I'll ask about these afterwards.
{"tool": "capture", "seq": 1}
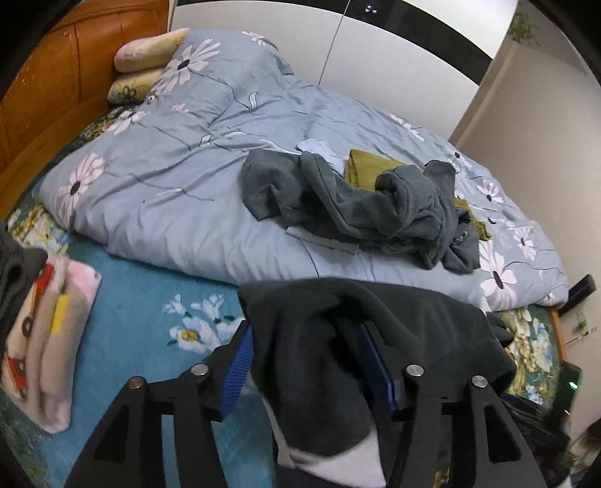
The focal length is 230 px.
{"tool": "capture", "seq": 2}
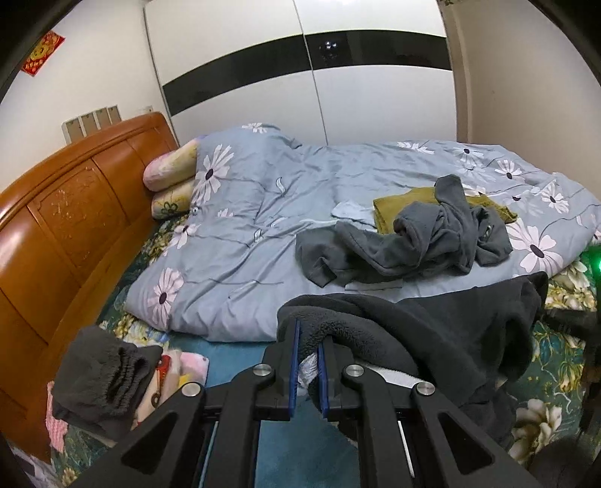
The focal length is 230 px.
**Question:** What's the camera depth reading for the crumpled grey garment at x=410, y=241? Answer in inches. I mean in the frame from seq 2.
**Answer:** 12.4

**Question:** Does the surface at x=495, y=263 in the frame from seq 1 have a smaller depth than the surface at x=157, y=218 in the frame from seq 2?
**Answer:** yes

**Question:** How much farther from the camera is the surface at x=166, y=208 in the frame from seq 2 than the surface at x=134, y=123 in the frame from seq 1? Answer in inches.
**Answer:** 22.6

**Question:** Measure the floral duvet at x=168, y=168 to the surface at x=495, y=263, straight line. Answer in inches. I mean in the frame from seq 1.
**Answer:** 29.6

